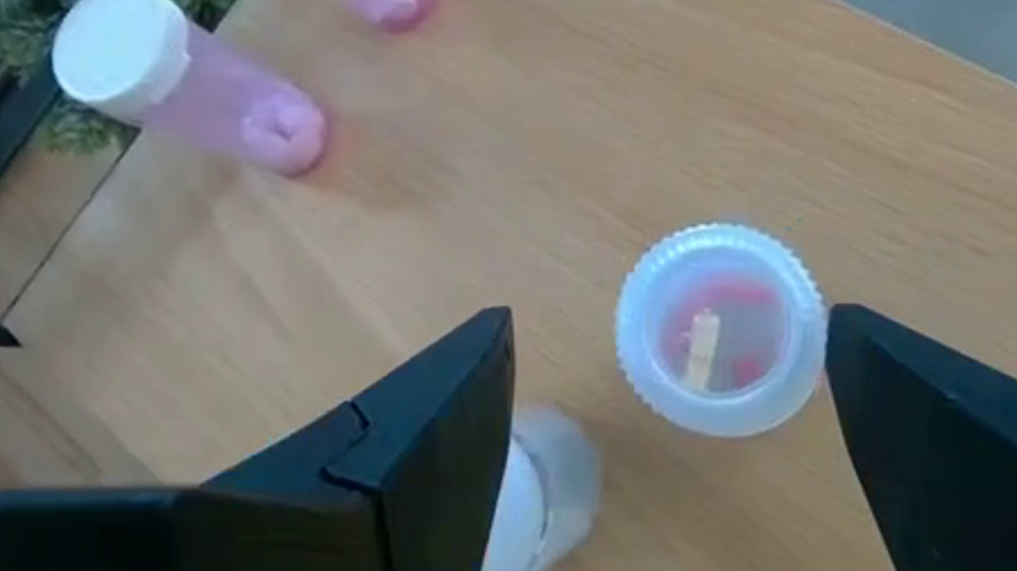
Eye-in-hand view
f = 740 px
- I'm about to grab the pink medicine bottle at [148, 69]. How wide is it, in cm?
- About 2.3cm across.
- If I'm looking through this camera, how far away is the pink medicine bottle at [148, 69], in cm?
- Its depth is about 14.2cm.
